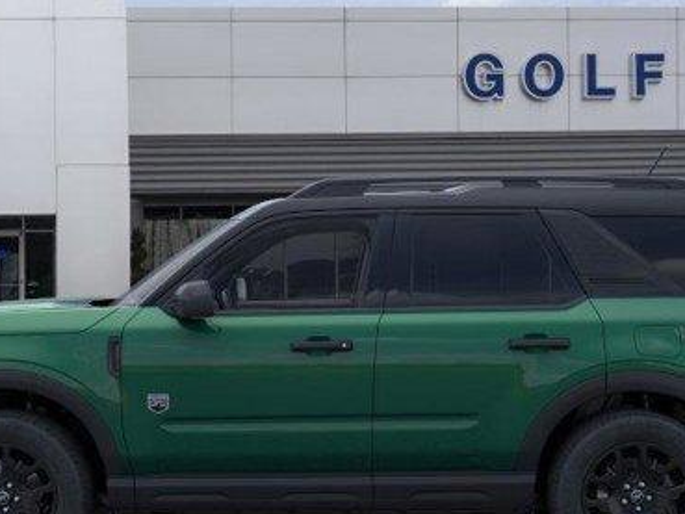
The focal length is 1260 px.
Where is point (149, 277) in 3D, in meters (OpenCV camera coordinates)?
(-0.96, 0.10, 6.25)

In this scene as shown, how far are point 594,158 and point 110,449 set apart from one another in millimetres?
21756

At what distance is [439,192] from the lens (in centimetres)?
622

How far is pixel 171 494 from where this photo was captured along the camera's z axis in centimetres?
583

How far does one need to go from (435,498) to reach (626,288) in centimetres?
136

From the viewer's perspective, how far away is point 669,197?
6.16 metres

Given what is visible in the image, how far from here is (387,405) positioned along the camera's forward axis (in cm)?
583

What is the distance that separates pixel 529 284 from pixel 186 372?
5.53 feet

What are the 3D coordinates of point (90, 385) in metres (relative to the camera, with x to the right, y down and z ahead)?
(-1.17, 0.59, 5.82)

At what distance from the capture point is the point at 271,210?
240 inches

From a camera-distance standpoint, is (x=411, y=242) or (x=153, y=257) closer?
(x=411, y=242)

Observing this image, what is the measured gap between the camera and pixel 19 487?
5.92 metres

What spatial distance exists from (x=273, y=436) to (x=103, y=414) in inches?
31.5

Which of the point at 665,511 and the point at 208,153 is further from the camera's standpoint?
the point at 208,153

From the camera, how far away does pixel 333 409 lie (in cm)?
583

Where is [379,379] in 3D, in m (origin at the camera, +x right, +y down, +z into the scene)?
(0.17, 0.57, 5.82)

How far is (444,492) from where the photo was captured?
5.86m

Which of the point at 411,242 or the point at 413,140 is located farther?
the point at 413,140

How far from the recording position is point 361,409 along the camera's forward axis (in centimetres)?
583

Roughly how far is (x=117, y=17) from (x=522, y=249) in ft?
49.1

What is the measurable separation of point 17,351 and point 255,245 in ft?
4.01
